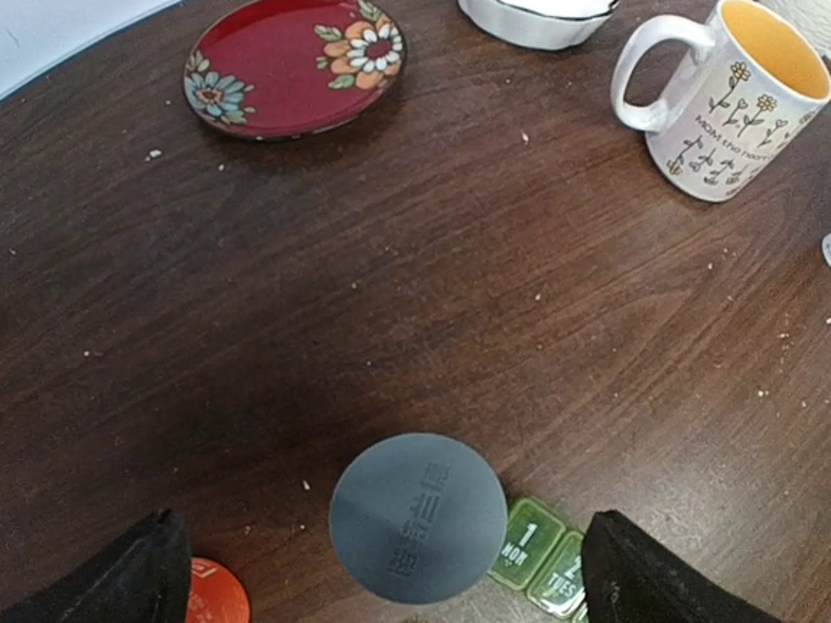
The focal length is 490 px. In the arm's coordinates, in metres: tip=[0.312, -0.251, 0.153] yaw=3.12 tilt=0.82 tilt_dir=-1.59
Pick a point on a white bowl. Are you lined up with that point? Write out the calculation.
White bowl: pixel (521, 26)
Where the gripper would land if lowered straight down: (388, 531)
Offset right in the picture ≈ 0.097 m
Offset up in the picture ≈ 0.312 m
Picture right, in the arm's axes = (cos(yaw), sin(yaw)) = (cos(3.12), sin(3.12)) = (-1.000, 0.022)
Picture up, in the arm's axes = (-sin(yaw), cos(yaw)) = (-0.022, -1.000)
Move = offset right · picture right + offset up · picture up = 0.097 · (-1.000, 0.022) + 0.312 · (-0.022, -1.000) = (-0.104, -0.310) m
New position = tip + move = (0.312, -0.251) + (-0.104, -0.310) = (0.208, -0.561) m
Distance to move = √((-0.104)² + (-0.310)²) = 0.327 m
Lined up (within 0.02 m)? 0.327 ≥ 0.02, so no
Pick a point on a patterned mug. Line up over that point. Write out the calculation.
Patterned mug: pixel (749, 84)
Where the gripper would land if lowered straight down: (388, 531)
Offset right in the picture ≈ 0.193 m
Offset up in the picture ≈ 0.191 m
Picture right, in the arm's axes = (cos(yaw), sin(yaw)) = (cos(3.12), sin(3.12)) = (-1.000, 0.022)
Picture up, in the arm's axes = (-sin(yaw), cos(yaw)) = (-0.022, -1.000)
Move = offset right · picture right + offset up · picture up = 0.193 · (-1.000, 0.022) + 0.191 · (-0.022, -1.000) = (-0.197, -0.187) m
New position = tip + move = (0.312, -0.251) + (-0.197, -0.187) = (0.115, -0.438) m
Distance to move = √((-0.197)² + (-0.187)²) = 0.272 m
Lined up to begin with (within 0.02 m)? 0.272 ≥ 0.02, so no
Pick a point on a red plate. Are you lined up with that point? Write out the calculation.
Red plate: pixel (290, 67)
Where the gripper would land if lowered straight down: (388, 531)
Offset right in the picture ≈ -0.070 m
Offset up in the picture ≈ 0.285 m
Picture right, in the arm's axes = (cos(yaw), sin(yaw)) = (cos(3.12), sin(3.12)) = (-1.000, 0.022)
Picture up, in the arm's axes = (-sin(yaw), cos(yaw)) = (-0.022, -1.000)
Move = offset right · picture right + offset up · picture up = -0.070 · (-1.000, 0.022) + 0.285 · (-0.022, -1.000) = (0.064, -0.287) m
New position = tip + move = (0.312, -0.251) + (0.064, -0.287) = (0.376, -0.538) m
Distance to move = √(0.064² + (-0.287)²) = 0.294 m
Lined up (within 0.02 m)? 0.294 ≥ 0.02, so no
